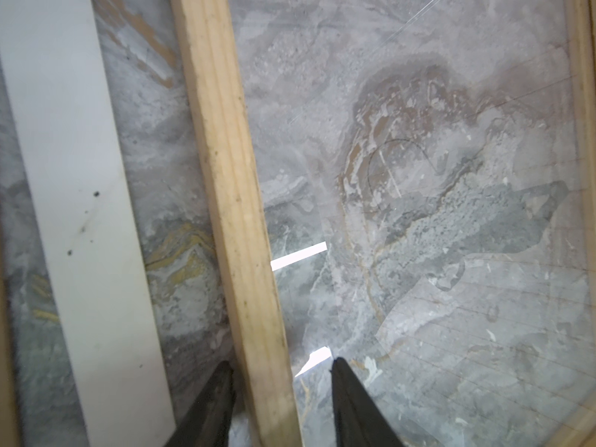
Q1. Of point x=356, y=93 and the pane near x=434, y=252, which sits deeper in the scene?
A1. the pane near x=434, y=252

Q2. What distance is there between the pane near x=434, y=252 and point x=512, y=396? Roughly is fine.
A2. 0.13 m

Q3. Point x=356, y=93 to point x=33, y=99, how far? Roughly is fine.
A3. 0.12 m

